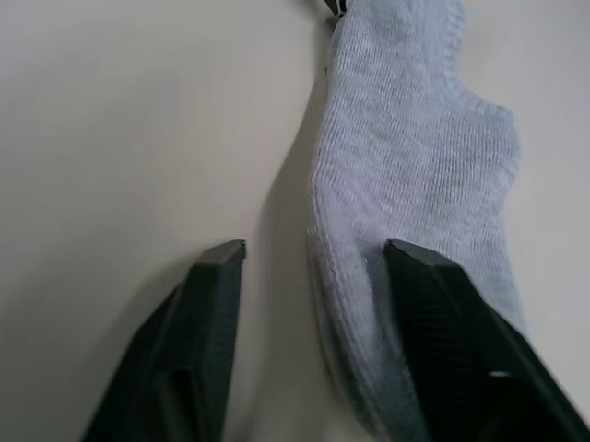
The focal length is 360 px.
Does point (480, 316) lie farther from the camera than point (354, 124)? nope
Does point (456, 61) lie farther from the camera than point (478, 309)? yep
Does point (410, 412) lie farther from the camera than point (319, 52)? nope
